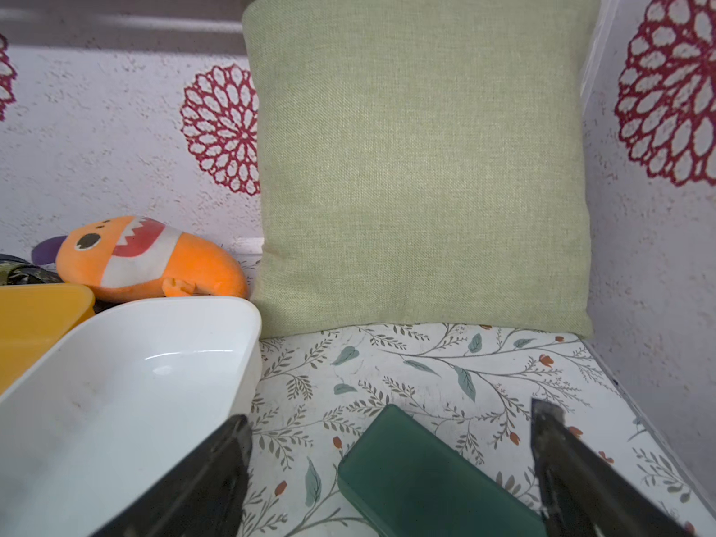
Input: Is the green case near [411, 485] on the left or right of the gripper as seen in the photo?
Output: right
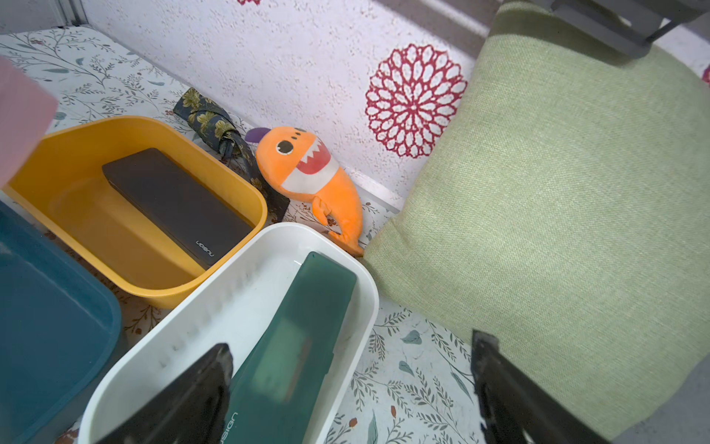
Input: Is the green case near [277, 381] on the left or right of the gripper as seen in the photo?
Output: left
